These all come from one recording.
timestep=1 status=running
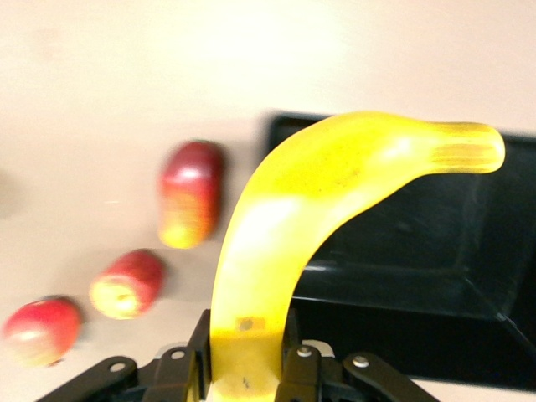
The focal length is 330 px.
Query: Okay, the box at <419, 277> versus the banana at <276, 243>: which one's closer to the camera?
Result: the banana
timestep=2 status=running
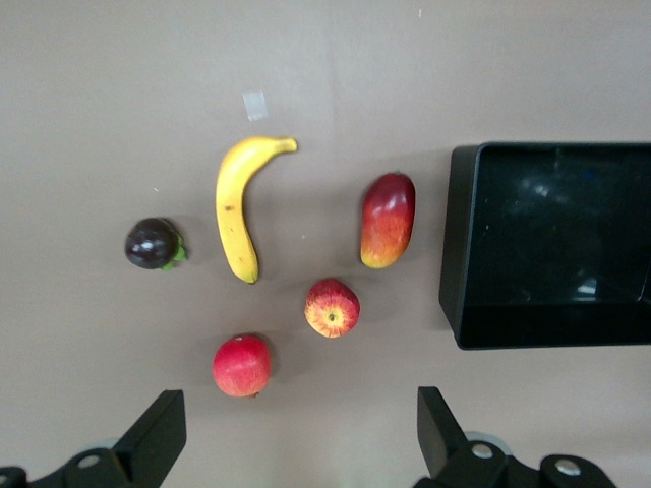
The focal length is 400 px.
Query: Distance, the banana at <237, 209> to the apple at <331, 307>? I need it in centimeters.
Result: about 16 cm
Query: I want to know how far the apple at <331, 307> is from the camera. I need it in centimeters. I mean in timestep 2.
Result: about 48 cm
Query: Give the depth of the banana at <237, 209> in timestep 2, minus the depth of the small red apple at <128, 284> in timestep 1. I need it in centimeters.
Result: 12 cm
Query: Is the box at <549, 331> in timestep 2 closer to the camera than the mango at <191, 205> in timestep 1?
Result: no
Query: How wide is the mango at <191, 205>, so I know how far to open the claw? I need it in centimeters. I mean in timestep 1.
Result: about 6 cm
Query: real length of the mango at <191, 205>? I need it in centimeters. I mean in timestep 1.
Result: about 11 cm
